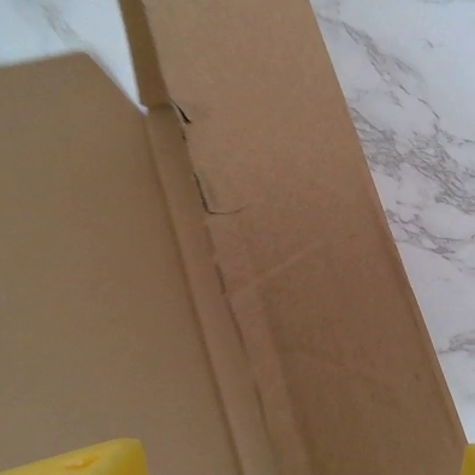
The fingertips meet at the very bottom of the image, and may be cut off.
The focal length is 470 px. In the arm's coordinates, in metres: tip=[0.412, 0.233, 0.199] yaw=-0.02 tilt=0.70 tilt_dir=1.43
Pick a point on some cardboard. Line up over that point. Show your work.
Cardboard: at (174, 274)
Spot straight below the gripper: (273, 428)
Offset right in the image ≈ -0.060 m
Offset up in the image ≈ 0.088 m
Image right, in the arm's axes = (cos(yaw), sin(yaw)) = (cos(-0.02), sin(-0.02)) = (1.000, -0.020)
Image up, in the arm's axes = (-sin(yaw), cos(yaw)) = (0.020, 1.000)
Move = offset right × image right + offset up × image up = -0.060 × (1.000, -0.020) + 0.088 × (0.020, 1.000) = (-0.058, 0.089) m
New position = tip + move = (0.412, 0.233) + (-0.058, 0.089) = (0.354, 0.322) m
Length of the move = √((-0.058)² + 0.089²) = 0.106 m
Lined up to begin with (within 0.02 m)? 0.106 ≥ 0.02, so no
